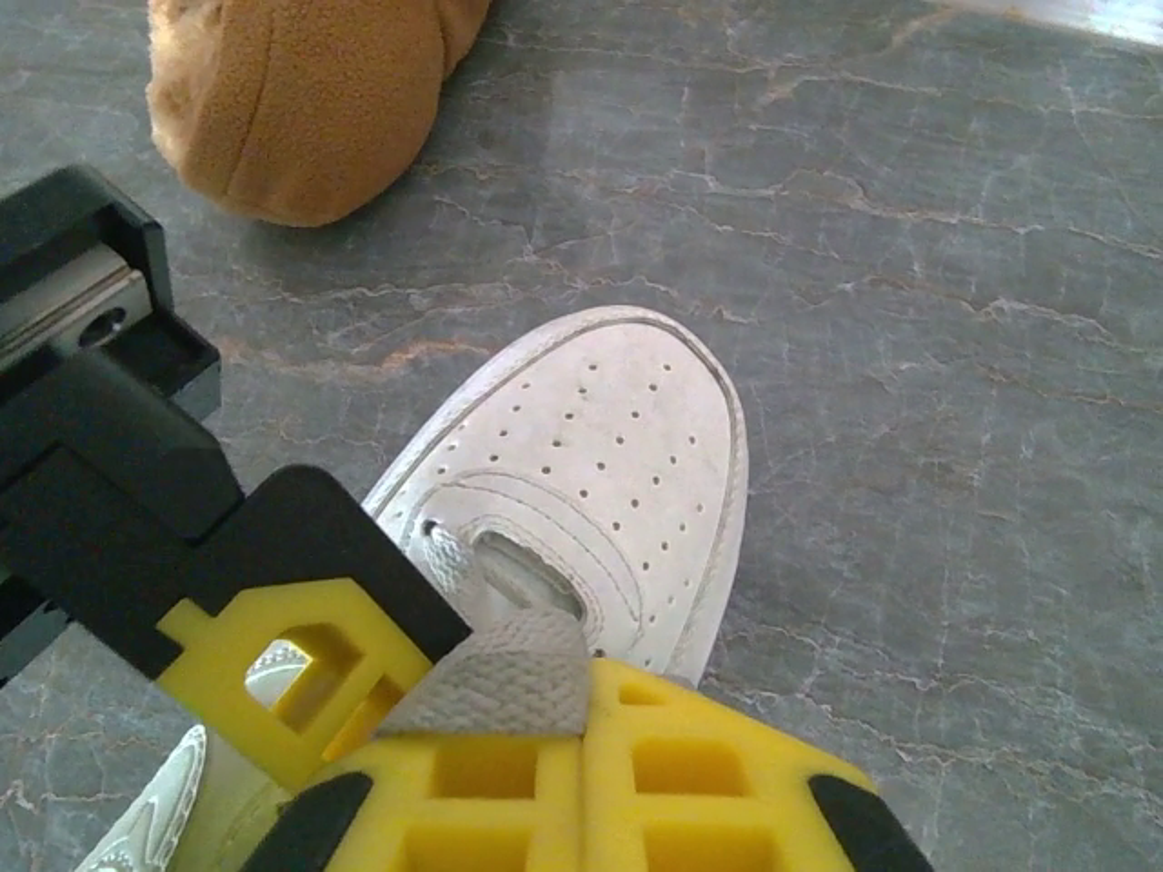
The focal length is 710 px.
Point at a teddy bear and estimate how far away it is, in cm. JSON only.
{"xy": [293, 108], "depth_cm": 24.9}
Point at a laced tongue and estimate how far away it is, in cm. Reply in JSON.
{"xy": [511, 571], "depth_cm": 13.8}
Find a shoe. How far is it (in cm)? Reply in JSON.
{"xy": [575, 482], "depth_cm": 14.7}
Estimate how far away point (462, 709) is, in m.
0.073
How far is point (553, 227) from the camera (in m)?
0.293
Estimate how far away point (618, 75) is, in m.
0.333
